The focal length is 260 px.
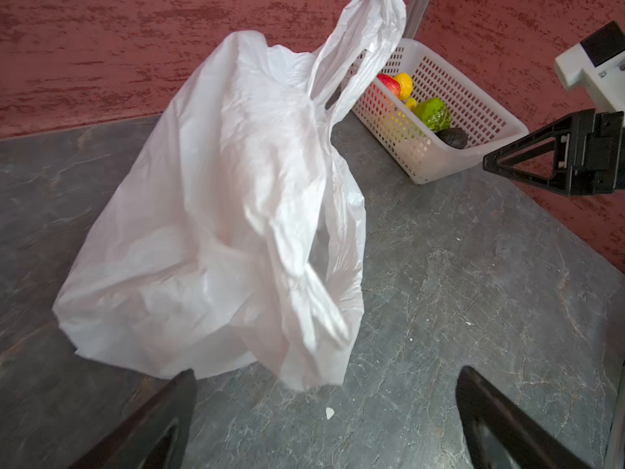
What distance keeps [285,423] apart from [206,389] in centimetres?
7.8

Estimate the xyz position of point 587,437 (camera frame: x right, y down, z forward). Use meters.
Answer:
(0.326, 0.224, 0.293)

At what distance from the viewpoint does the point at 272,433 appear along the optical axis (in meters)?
0.240

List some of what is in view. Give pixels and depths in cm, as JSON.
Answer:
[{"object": "small white fleck", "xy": [329, 412], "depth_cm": 25.8}]

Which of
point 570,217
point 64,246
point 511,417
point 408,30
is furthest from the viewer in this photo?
point 408,30

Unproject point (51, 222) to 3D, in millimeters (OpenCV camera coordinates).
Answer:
(-289, -13, 307)

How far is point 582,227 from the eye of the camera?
21.05 inches

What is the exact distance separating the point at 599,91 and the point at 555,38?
37.9 cm

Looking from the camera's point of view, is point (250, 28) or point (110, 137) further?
point (250, 28)

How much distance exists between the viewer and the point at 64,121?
40.0 cm

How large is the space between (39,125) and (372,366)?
539 millimetres

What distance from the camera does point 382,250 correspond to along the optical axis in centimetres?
38.4

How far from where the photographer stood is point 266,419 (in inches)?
9.62

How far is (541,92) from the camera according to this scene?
519mm

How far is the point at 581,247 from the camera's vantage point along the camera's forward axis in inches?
19.35

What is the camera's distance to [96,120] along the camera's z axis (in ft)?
1.382

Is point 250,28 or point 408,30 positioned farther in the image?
point 408,30

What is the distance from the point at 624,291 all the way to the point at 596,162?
1.373 ft
